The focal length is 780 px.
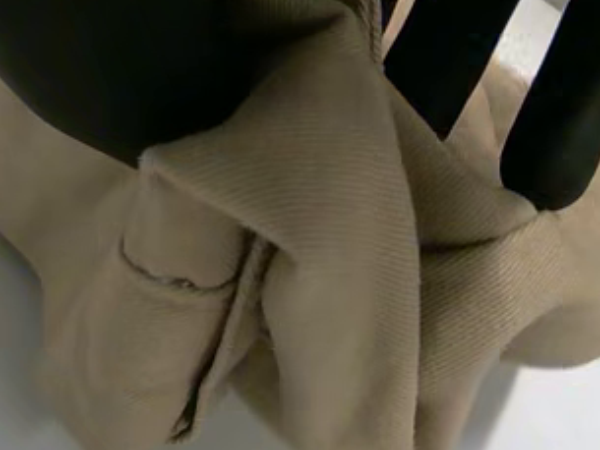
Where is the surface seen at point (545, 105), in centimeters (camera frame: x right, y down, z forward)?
(4.4, -2.1, 13.6)

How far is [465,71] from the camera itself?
5.71 inches

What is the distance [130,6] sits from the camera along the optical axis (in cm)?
7.7

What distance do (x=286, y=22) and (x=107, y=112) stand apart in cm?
3.0

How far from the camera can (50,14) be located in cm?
7.2

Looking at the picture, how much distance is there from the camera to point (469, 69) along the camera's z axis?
0.476 feet

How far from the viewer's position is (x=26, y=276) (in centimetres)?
14.8

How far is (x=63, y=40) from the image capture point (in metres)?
0.076

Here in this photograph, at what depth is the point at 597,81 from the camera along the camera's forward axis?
131 millimetres

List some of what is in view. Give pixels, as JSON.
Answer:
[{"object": "cloth", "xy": [331, 252]}]

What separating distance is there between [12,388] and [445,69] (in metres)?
0.096

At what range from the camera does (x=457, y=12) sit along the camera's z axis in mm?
141

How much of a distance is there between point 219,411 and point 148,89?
8.2 cm

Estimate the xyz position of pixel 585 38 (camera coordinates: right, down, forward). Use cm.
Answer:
(4.9, -3.2, 13.1)
